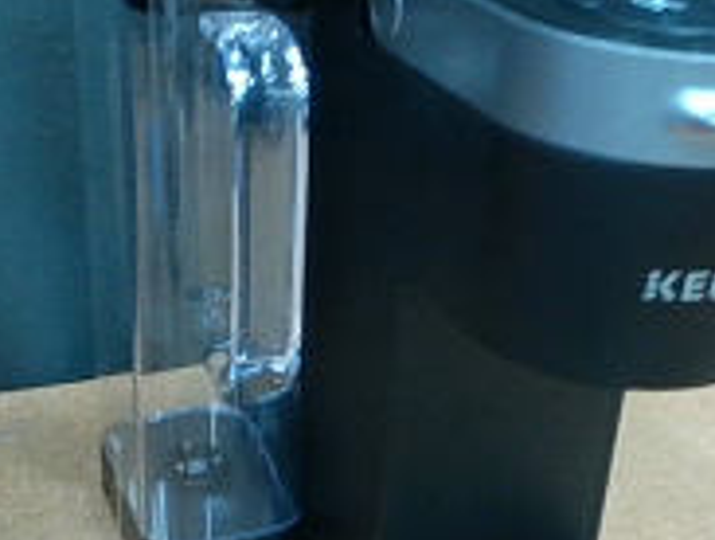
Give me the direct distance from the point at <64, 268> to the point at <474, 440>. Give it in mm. 309 mm
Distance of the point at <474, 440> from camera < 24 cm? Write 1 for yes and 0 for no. 0
